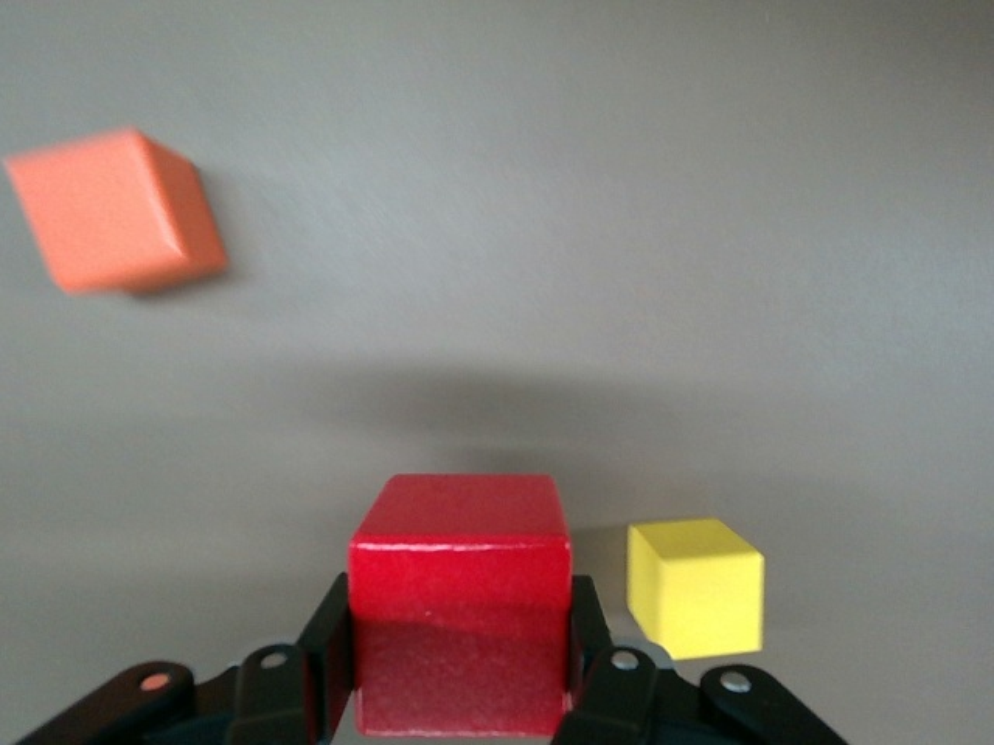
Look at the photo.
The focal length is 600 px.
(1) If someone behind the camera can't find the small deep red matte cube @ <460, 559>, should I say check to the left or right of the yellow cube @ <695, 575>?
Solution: left
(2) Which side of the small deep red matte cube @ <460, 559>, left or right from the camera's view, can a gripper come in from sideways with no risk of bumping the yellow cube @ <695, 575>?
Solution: left
